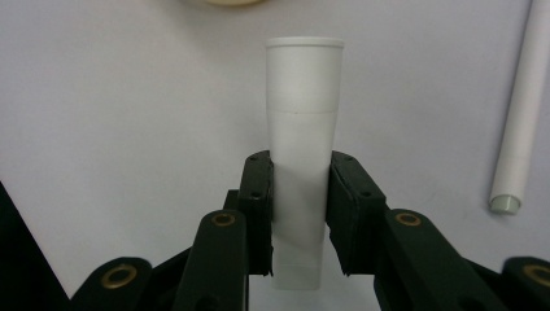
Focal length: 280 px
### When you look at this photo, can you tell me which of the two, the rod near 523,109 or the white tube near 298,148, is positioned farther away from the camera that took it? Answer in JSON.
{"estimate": "rod"}

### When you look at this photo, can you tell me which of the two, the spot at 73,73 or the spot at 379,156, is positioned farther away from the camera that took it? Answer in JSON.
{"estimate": "spot at 73,73"}

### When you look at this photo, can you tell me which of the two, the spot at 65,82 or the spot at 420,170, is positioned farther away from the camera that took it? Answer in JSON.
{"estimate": "spot at 65,82"}

